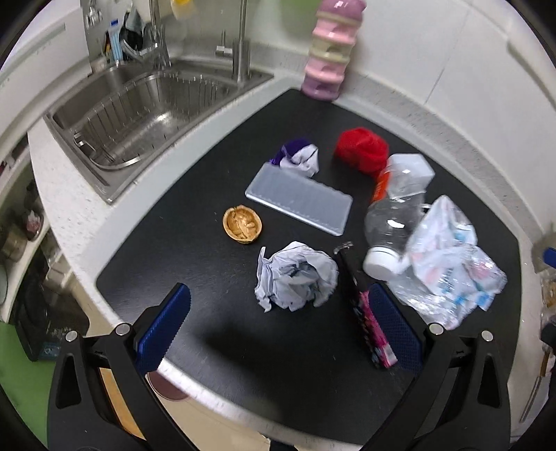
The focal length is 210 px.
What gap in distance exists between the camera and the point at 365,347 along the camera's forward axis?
0.164 meters

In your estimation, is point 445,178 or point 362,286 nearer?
point 362,286

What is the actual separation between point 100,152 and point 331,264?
22.04 inches

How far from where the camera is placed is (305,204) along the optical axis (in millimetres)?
219

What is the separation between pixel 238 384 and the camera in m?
0.140

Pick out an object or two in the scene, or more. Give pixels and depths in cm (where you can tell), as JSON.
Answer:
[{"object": "pink wrapper box", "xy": [368, 312]}, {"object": "plastic bottle", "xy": [392, 222], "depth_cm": 18.1}, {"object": "crumpled paper ball", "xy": [295, 275], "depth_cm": 15.0}, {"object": "walnut shell", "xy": [242, 227], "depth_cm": 20.0}, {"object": "clear ribbed lid", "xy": [299, 199]}]

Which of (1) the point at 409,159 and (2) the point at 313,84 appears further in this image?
(2) the point at 313,84

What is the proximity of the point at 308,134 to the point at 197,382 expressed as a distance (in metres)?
0.326

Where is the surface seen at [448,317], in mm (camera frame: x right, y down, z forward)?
(184, 100, 159)

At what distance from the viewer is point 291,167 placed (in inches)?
9.05

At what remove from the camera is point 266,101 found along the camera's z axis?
323 mm

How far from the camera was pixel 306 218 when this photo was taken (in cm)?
21.4

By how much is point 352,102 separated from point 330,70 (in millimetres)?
92

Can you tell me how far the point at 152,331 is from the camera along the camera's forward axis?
6.7 centimetres

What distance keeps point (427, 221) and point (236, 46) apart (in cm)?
43.3

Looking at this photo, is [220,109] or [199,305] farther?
[220,109]

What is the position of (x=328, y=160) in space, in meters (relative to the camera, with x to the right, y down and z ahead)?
(0.066, -0.084, 0.266)

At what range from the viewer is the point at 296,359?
0.156 m
